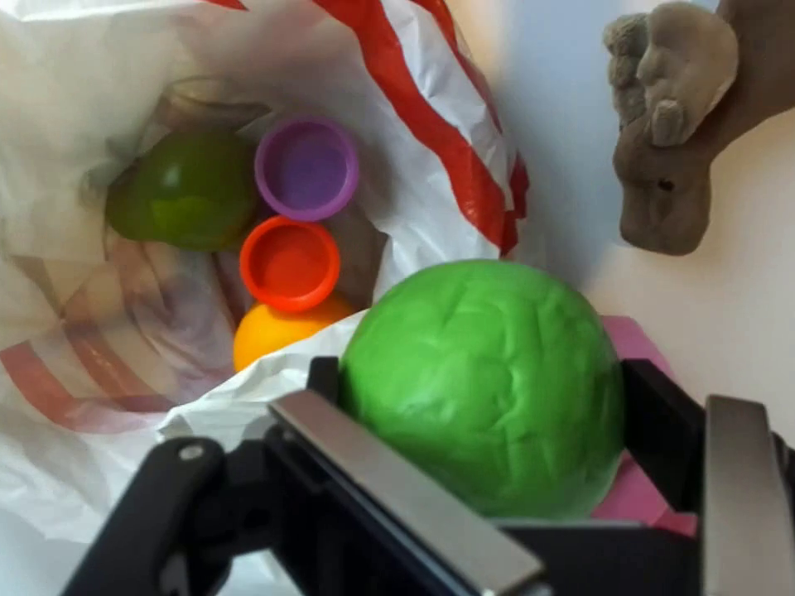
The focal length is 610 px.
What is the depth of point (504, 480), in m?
0.12
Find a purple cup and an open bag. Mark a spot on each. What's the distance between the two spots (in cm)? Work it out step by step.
Purple cup: at (306, 170), depth ≈ 29.5 cm
Open bag: at (1, 274), depth ≈ 30.6 cm
Gap across the image ≈ 16.3 cm
Depth gap = 30.6 - 29.5 = 1.1 cm
Straight-line distance = √(gap across the image² + depth gap²) = √(16.3² + 1.1²) = 16.3 cm
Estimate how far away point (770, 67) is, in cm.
28.2
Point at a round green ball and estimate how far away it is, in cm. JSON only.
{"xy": [482, 330], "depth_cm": 13.3}
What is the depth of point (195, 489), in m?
0.10
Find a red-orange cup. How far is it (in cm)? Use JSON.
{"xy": [289, 265], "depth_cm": 31.6}
